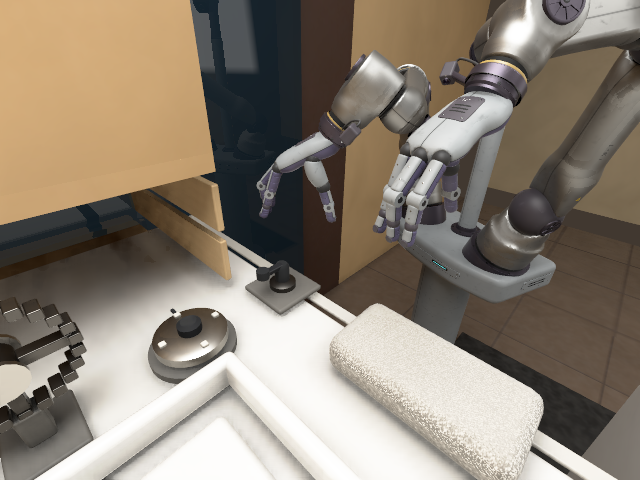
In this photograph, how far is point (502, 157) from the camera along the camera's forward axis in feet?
11.35

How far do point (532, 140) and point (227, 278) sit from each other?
3620 mm

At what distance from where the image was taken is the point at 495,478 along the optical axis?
0.34m

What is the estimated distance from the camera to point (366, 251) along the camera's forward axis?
86.95 inches

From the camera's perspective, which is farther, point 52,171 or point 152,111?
point 152,111

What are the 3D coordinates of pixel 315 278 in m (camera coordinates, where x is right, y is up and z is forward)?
(-0.026, -0.222, 1.861)

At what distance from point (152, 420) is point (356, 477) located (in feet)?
0.78

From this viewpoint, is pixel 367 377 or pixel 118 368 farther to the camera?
pixel 118 368

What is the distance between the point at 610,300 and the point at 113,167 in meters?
2.63

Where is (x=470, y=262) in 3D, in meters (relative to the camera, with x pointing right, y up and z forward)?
(0.403, -0.060, 0.864)

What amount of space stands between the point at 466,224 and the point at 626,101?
0.51 meters

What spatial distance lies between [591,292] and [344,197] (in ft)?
5.62

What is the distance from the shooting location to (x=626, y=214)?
115.37 inches

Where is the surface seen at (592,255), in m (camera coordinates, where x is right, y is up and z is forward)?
(2.058, -0.117, 2.439)

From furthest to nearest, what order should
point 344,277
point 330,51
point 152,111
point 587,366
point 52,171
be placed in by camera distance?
point 344,277, point 587,366, point 330,51, point 152,111, point 52,171

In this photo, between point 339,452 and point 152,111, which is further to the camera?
point 152,111

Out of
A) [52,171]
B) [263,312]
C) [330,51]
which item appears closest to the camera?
[52,171]

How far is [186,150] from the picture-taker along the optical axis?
0.47 meters

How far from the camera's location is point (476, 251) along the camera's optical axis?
0.85 meters

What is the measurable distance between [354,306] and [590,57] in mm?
2959

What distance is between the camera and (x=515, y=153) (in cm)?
336.2

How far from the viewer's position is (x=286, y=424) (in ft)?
1.20

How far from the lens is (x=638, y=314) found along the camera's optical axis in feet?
6.19
